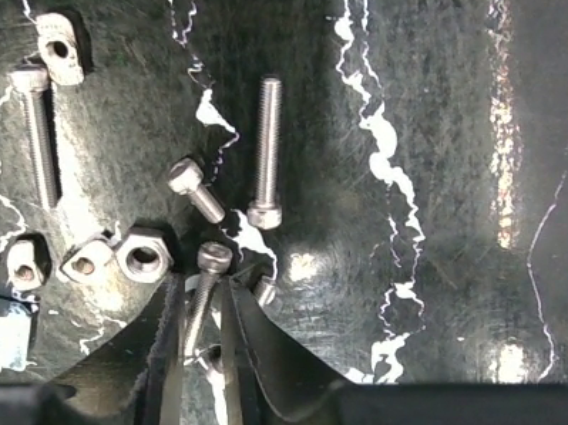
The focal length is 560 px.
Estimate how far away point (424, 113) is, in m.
0.130
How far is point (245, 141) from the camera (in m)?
0.134
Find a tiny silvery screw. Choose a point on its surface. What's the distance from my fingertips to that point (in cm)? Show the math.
Where the fingertips would meet: pixel (201, 290), depth ≈ 14.9 cm
Tiny silvery screw: pixel (264, 212), depth ≈ 13.5 cm
Forward = object depth − fingertip depth = 13.5 − 14.9 = -1.4 cm
Right of the fingertips ≈ 1.5 cm
Down from the fingertips ≈ -2.1 cm
Straight-line distance = √(forward² + right² + down²) = √((-1.4)² + 1.5² + (-2.1)²) = 2.9 cm
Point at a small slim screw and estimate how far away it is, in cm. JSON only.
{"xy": [29, 80], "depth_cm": 12.3}
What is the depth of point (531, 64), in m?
0.124
